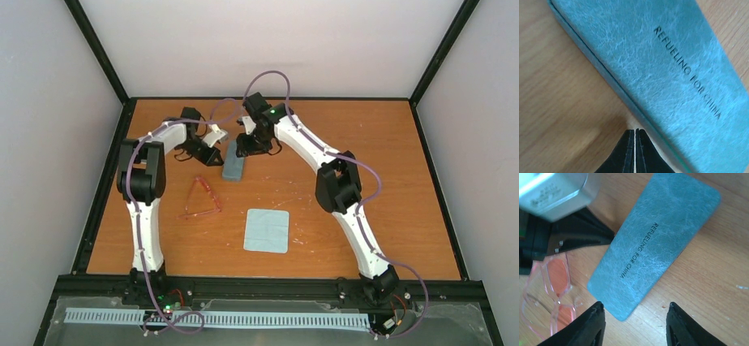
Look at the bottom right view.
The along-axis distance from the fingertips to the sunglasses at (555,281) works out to 0.13 m.
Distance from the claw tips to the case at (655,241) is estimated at 0.06 m.
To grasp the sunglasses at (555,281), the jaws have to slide left.
